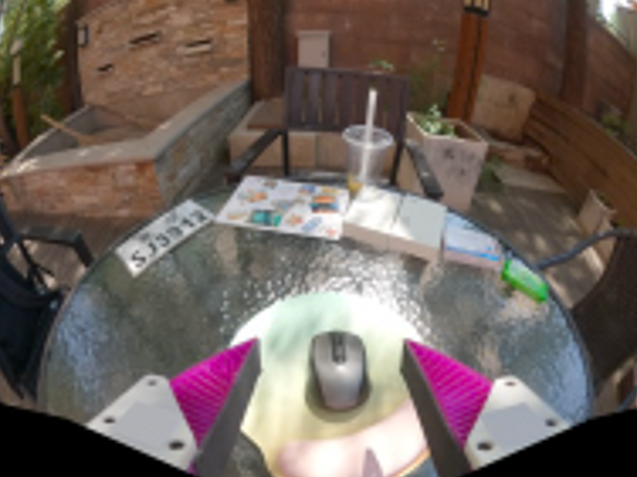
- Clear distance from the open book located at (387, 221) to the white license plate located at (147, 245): 0.22 m
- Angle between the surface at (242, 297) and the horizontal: 0 deg
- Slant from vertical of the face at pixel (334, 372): 88 deg
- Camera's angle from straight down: 49 deg
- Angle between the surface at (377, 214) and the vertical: 88 deg
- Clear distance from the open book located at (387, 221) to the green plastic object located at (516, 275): 0.11 m
